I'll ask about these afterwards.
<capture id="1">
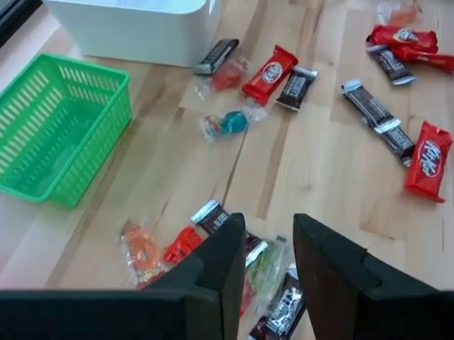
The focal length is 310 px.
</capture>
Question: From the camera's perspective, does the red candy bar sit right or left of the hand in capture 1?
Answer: Right

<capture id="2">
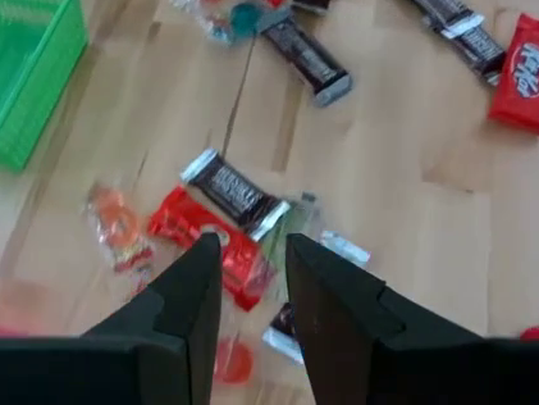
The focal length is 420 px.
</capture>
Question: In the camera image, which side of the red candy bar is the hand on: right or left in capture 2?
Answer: Right

